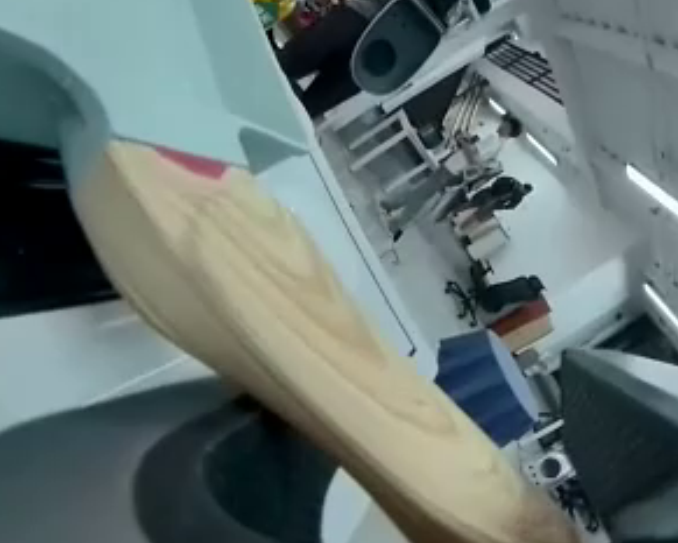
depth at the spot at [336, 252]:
0.45 m.
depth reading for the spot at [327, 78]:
1.47 m.
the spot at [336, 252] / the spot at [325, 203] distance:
0.08 m.
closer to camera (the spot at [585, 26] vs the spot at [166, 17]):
The spot at [166, 17].
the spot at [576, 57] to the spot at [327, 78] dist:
3.28 m.
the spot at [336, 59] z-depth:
1.39 m.
